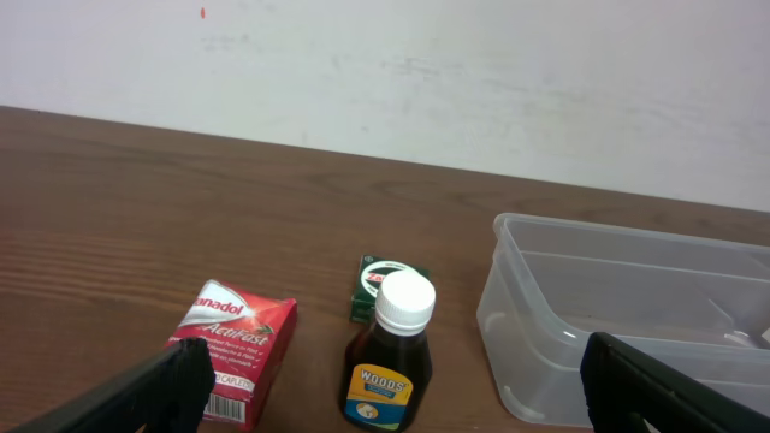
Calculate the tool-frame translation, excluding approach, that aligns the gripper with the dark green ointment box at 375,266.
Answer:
Left by 0.4 inches, down by 4.6 inches.
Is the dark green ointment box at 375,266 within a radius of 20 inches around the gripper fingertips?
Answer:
Yes.
